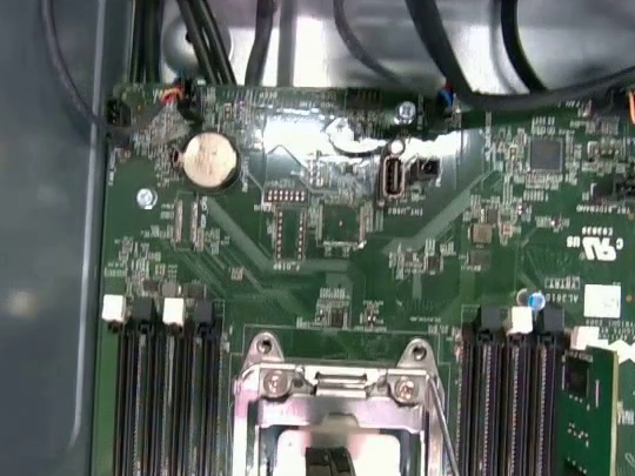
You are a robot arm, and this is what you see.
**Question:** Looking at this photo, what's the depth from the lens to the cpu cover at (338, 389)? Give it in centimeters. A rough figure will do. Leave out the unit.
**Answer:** 16

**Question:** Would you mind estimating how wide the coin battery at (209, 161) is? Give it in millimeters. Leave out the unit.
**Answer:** 20

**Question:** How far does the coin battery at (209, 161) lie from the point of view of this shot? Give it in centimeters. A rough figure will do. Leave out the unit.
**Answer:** 17

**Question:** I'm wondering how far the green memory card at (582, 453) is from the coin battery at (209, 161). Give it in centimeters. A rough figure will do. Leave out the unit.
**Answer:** 16

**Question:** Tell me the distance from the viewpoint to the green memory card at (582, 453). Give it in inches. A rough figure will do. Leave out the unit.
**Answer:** 6

